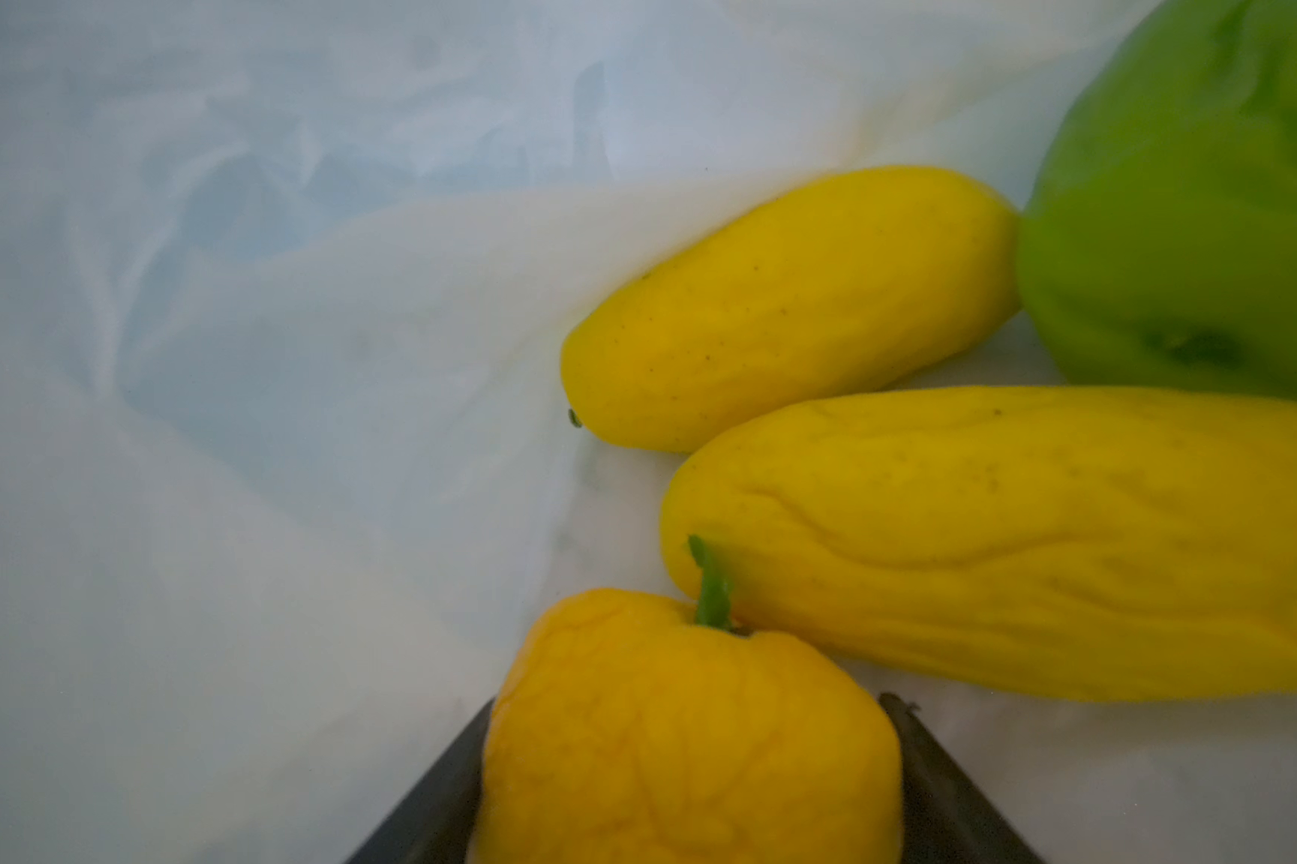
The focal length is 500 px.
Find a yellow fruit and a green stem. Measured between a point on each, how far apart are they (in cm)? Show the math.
Yellow fruit: pixel (857, 279), depth: about 9.4 cm
Green stem: pixel (713, 610), depth: about 8.2 cm
Gap in the image plane: about 6.1 cm
Depth gap = 9.4 - 8.2 = 1.2 cm
Distance = sqrt(gap in the image plane^2 + depth gap^2) = sqrt(6.1^2 + 1.2^2) = 6.2 cm
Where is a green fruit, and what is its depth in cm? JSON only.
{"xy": [1193, 260], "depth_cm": 7.0}
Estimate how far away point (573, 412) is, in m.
0.129
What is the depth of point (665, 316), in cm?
10.7
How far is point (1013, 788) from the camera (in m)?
0.091
